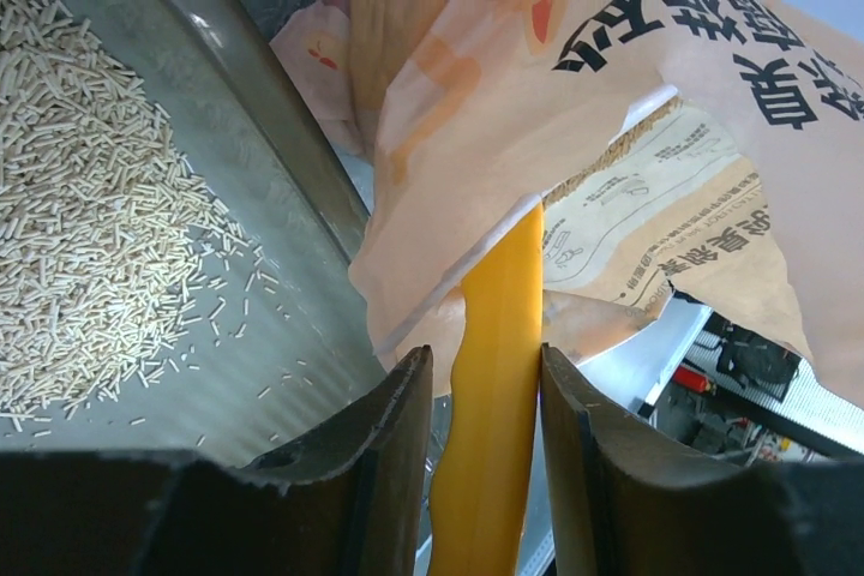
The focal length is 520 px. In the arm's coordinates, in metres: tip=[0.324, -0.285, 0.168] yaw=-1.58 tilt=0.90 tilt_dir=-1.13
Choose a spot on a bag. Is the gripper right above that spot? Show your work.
Bag: pixel (789, 195)
Spot straight below the gripper: (235, 217)
Offset right in the image ≈ 0.053 m
Offset up in the image ≈ 0.046 m
Image right, in the arm's axes = (cos(yaw), sin(yaw)) = (cos(-1.58), sin(-1.58)) = (-0.009, -1.000)
Image up, in the arm's axes = (-sin(yaw), cos(yaw)) = (1.000, -0.009)
Move = offset right × image right + offset up × image up = 0.053 × (-0.009, -1.000) + 0.046 × (1.000, -0.009) = (0.046, -0.053) m
Goal = tip + move = (0.324, -0.285) + (0.046, -0.053) = (0.370, -0.338) m
Length of the move = √(0.046² + (-0.053)²) = 0.070 m
Lined up (within 0.02 m)? 0.070 ≥ 0.02, so no
